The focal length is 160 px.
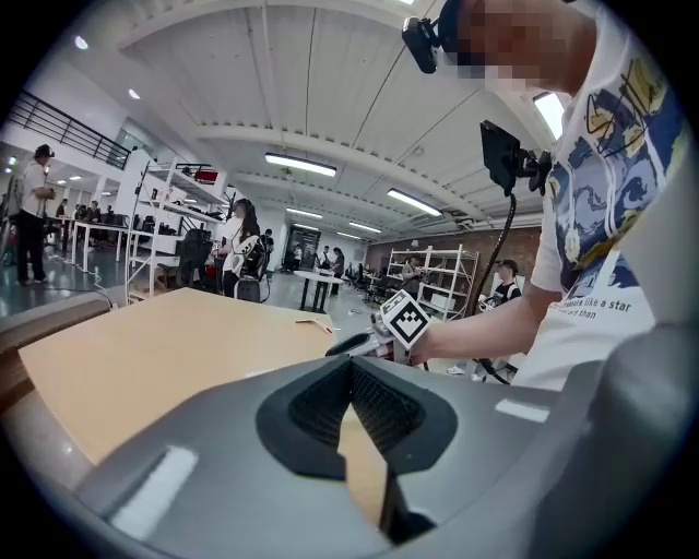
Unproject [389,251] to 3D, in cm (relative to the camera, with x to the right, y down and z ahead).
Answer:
(129.3, -81.3, 514.1)

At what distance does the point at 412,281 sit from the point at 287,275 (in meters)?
3.97

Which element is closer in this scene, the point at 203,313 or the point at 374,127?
the point at 203,313

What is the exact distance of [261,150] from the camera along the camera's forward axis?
7.815 feet

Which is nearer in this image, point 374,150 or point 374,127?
point 374,127

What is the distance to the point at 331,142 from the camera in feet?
6.66

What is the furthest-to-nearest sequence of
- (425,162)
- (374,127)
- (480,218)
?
(480,218)
(425,162)
(374,127)

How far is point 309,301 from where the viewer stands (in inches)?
140.94

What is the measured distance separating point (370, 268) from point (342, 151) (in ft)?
12.45

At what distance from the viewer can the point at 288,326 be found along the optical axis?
2.498 feet

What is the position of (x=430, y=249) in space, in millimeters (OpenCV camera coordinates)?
(2006, -676, 3763)

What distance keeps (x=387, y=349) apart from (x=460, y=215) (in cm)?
410.6

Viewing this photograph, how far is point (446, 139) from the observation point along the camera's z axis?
4.847ft

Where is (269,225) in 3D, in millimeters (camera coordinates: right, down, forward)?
(-2424, -1575, 4621)

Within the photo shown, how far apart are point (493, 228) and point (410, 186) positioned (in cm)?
186.9

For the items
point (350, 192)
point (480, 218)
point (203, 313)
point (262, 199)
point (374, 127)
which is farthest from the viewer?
point (262, 199)

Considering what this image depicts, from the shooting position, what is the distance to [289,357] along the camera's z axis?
1.735 feet

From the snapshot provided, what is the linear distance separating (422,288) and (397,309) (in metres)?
3.92

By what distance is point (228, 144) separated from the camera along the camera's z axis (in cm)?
214.1

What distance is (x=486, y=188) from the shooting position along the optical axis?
207.5 centimetres

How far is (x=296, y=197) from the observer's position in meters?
4.44

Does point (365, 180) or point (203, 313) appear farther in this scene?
point (365, 180)

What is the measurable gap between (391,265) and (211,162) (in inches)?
206.47
